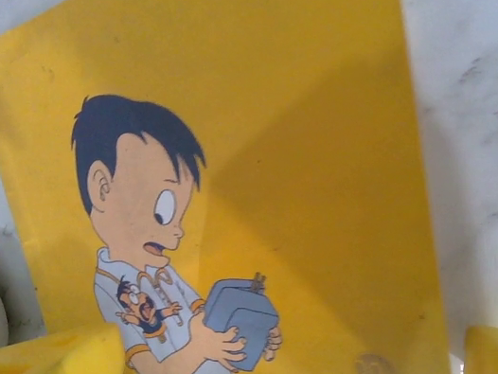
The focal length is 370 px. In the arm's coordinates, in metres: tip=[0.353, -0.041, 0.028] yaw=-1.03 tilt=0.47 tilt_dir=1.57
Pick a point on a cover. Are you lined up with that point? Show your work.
Cover: pixel (272, 160)
Spot straight below the gripper: (312, 318)
Gap right in the picture ≈ -0.012 m
Gap up in the picture ≈ 0.044 m
Picture right, in the arm's axes = (cos(yaw), sin(yaw)) = (cos(-1.03), sin(-1.03)) = (0.515, -0.857)
Picture up, in the arm's axes = (-sin(yaw), cos(yaw)) = (0.857, 0.515)
Move = gap right × picture right + gap up × picture up = -0.012 × (0.515, -0.857) + 0.044 × (0.857, 0.515) = (0.032, 0.033) m
Goal = tip + move = (0.353, -0.041) + (0.032, 0.033) = (0.385, -0.008) m
Length of the move = √(0.032² + 0.033²) = 0.046 m
Lined up (within 0.02 m)? 0.046 ≥ 0.02, so no
